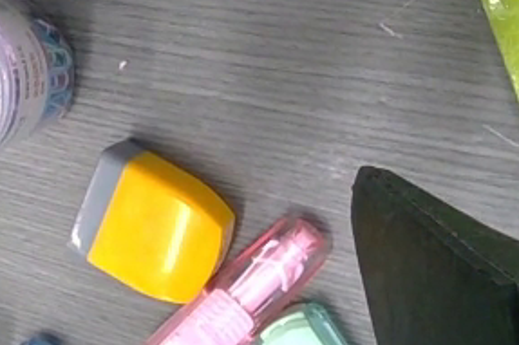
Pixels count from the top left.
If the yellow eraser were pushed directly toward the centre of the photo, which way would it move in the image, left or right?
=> Right
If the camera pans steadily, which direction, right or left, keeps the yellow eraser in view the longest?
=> Left
